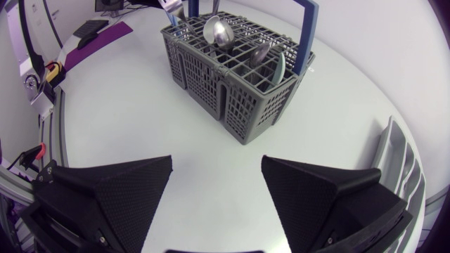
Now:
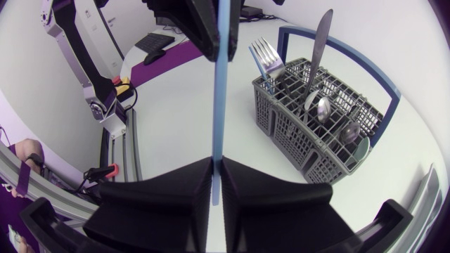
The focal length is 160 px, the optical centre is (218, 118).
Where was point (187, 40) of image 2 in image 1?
[120, 21]
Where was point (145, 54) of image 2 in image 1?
[80, 39]
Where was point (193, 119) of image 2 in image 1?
[113, 87]
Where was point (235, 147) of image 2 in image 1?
[150, 106]
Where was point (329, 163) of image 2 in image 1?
[239, 93]
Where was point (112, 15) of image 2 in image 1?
[56, 8]
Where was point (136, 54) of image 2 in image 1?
[72, 41]
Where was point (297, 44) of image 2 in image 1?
hidden
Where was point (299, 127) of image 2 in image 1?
[200, 59]
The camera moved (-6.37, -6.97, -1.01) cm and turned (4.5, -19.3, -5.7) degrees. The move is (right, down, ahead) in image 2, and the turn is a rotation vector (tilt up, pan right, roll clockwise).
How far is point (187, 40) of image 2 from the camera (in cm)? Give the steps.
Match in image 1: (120, 21)
Lens distortion: too large to triangulate
Estimated depth ~ 78.5 cm
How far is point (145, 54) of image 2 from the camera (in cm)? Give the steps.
Match in image 1: (80, 39)
Lens distortion: too large to triangulate
Estimated depth ~ 82.3 cm
